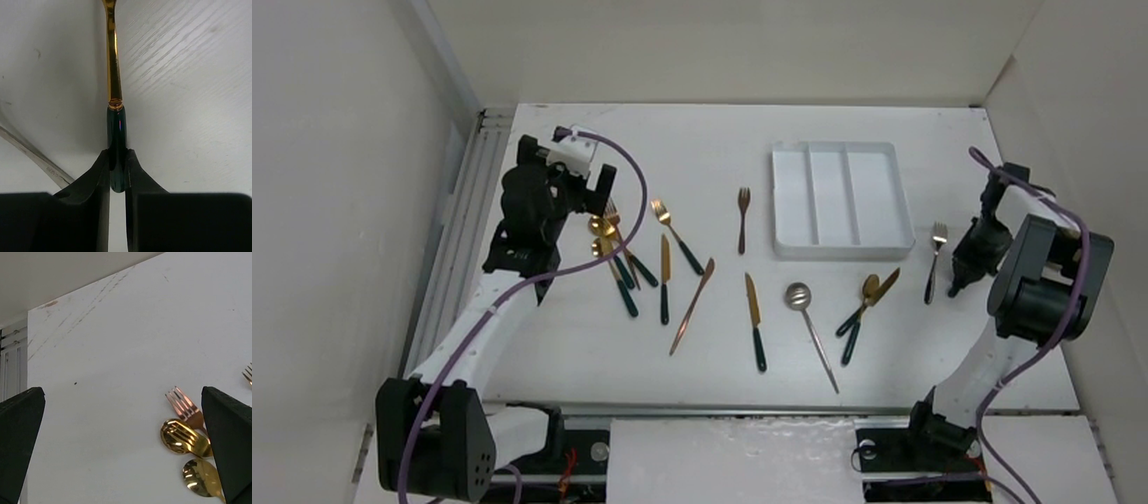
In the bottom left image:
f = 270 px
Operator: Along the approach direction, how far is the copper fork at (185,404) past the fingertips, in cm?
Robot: Close to 10.3 cm.
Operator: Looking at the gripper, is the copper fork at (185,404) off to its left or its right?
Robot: Right!
